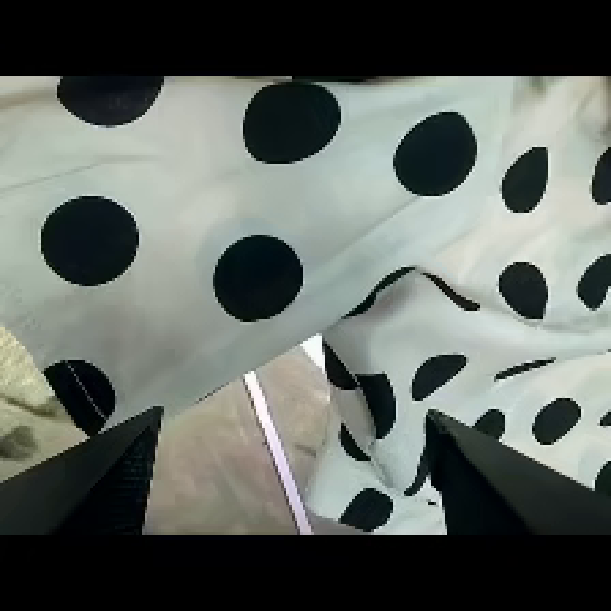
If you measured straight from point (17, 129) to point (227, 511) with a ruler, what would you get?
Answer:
Approx. 18 centimetres
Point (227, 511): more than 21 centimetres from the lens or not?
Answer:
Yes
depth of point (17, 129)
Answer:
Approx. 19 centimetres
